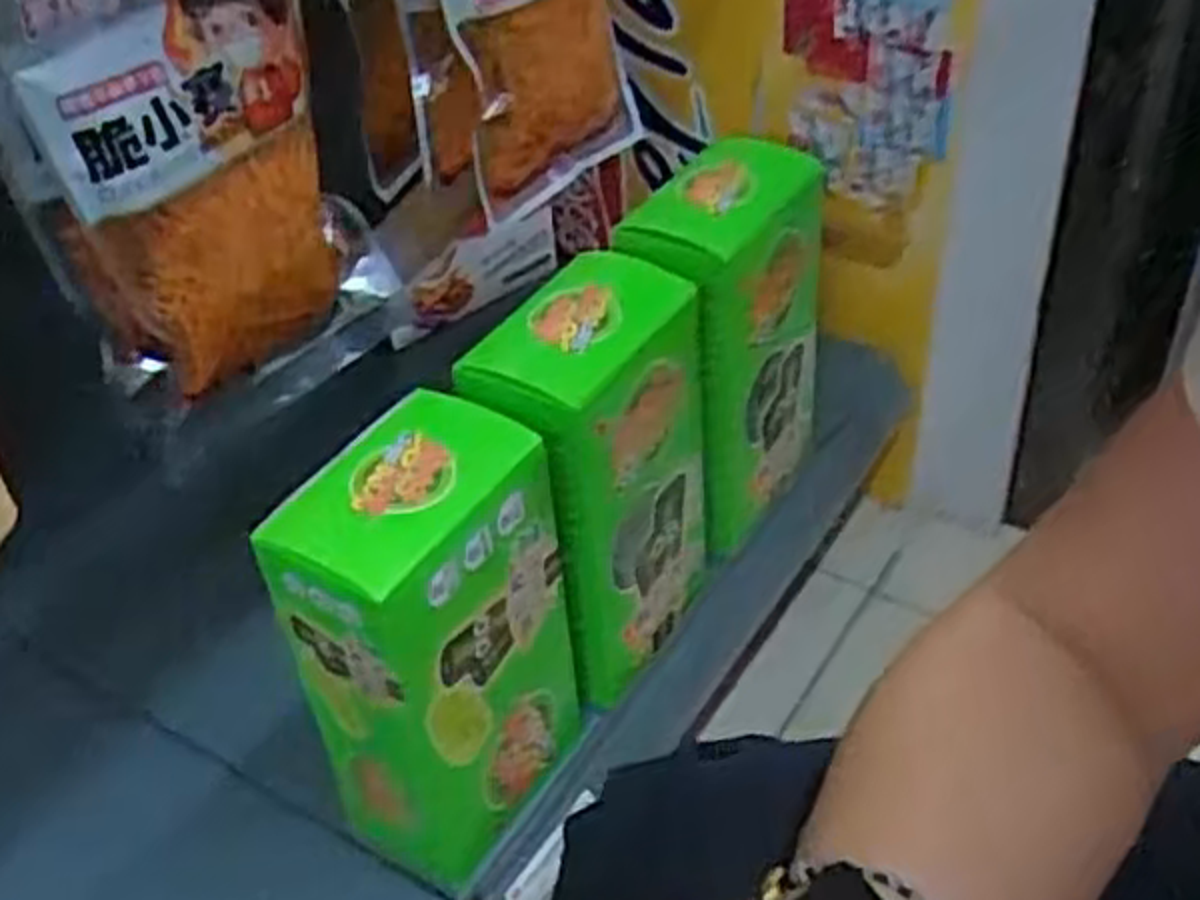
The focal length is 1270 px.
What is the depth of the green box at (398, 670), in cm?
64.4
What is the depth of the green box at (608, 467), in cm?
72.0
